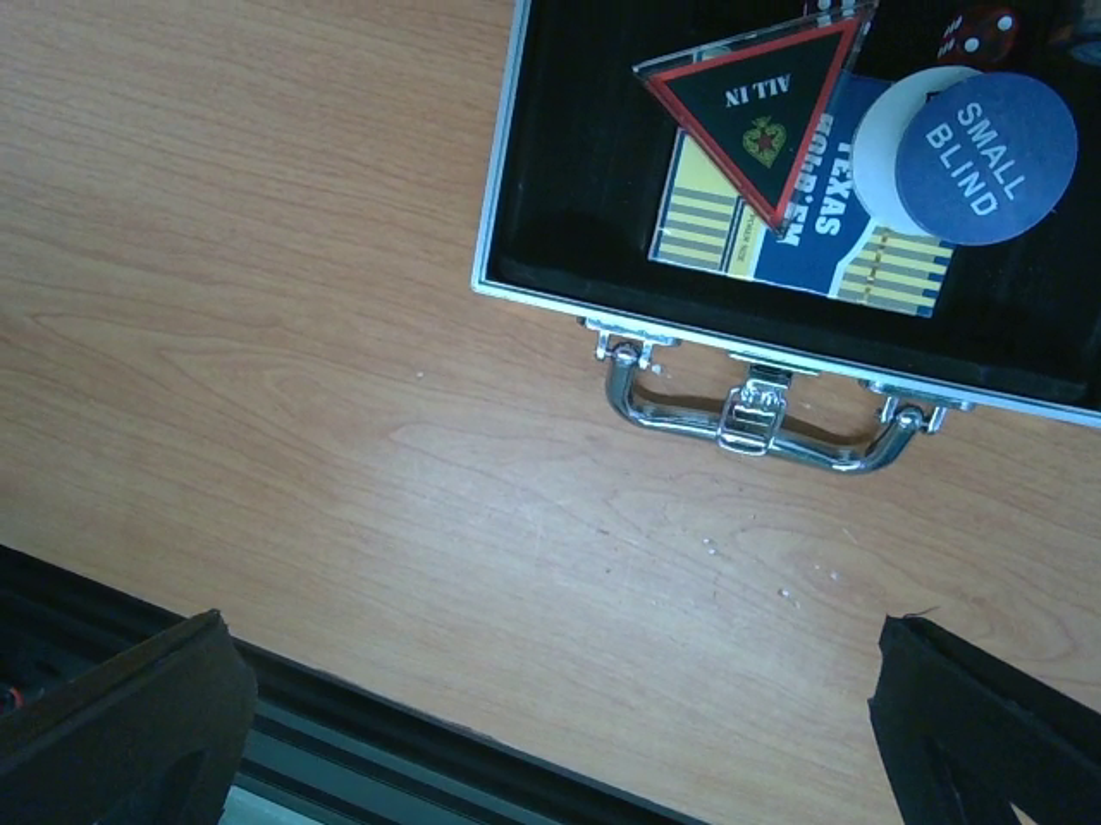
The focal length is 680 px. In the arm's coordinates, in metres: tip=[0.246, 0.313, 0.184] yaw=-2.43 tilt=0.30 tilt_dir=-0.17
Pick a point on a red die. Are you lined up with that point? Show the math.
Red die: pixel (984, 31)
Spot straight below the gripper: (646, 410)
Offset right in the image ≈ 0.095 m
Offset up in the image ≈ 0.120 m
Image right, in the arm's axes = (cos(yaw), sin(yaw)) = (cos(-2.43), sin(-2.43)) = (-0.757, -0.653)
Image up, in the arm's axes = (-sin(yaw), cos(yaw)) = (0.653, -0.757)
Move = offset right * image right + offset up * image up = 0.095 * (-0.757, -0.653) + 0.120 * (0.653, -0.757) = (0.006, -0.153) m
New position = tip + move = (0.246, 0.313) + (0.006, -0.153) = (0.252, 0.160) m
Length of the move = sqrt(0.006^2 + (-0.153)^2) = 0.153 m
Lined up (within 0.02 m)? 0.153 >= 0.02, so no
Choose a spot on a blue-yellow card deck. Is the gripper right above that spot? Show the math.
Blue-yellow card deck: pixel (723, 213)
Spot straight below the gripper: (646, 410)
Offset right in the image ≈ 0.024 m
Offset up in the image ≈ 0.069 m
Image right, in the arm's axes = (cos(yaw), sin(yaw)) = (cos(-2.43), sin(-2.43)) = (-0.757, -0.653)
Image up, in the arm's axes = (-sin(yaw), cos(yaw)) = (0.653, -0.757)
Move = offset right * image right + offset up * image up = 0.024 * (-0.757, -0.653) + 0.069 * (0.653, -0.757) = (0.027, -0.068) m
New position = tip + move = (0.246, 0.313) + (0.027, -0.068) = (0.273, 0.245) m
Length of the move = sqrt(0.027^2 + (-0.068)^2) = 0.073 m
Lined up (within 0.02 m)? 0.073 >= 0.02, so no
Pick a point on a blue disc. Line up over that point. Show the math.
Blue disc: pixel (990, 155)
Spot straight below the gripper: (646, 410)
Offset right in the image ≈ 0.097 m
Offset up in the image ≈ 0.084 m
Image right, in the arm's axes = (cos(yaw), sin(yaw)) = (cos(-2.43), sin(-2.43)) = (-0.757, -0.653)
Image up, in the arm's axes = (-sin(yaw), cos(yaw)) = (0.653, -0.757)
Move = offset right * image right + offset up * image up = 0.097 * (-0.757, -0.653) + 0.084 * (0.653, -0.757) = (-0.019, -0.127) m
New position = tip + move = (0.246, 0.313) + (-0.019, -0.127) = (0.227, 0.186) m
Length of the move = sqrt((-0.019)^2 + (-0.127)^2) = 0.128 m
Lined up already (within 0.02 m)? 0.128 >= 0.02, so no
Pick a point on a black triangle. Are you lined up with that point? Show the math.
Black triangle: pixel (766, 103)
Spot straight below the gripper: (646, 410)
Offset right in the image ≈ 0.034 m
Offset up in the image ≈ 0.101 m
Image right, in the arm's axes = (cos(yaw), sin(yaw)) = (cos(-2.43), sin(-2.43)) = (-0.757, -0.653)
Image up, in the arm's axes = (-sin(yaw), cos(yaw)) = (0.653, -0.757)
Move = offset right * image right + offset up * image up = 0.034 * (-0.757, -0.653) + 0.101 * (0.653, -0.757) = (0.040, -0.099) m
New position = tip + move = (0.246, 0.313) + (0.040, -0.099) = (0.286, 0.214) m
Length of the move = sqrt(0.040^2 + (-0.099)^2) = 0.107 m
Lined up (within 0.02 m)? 0.107 >= 0.02, so no
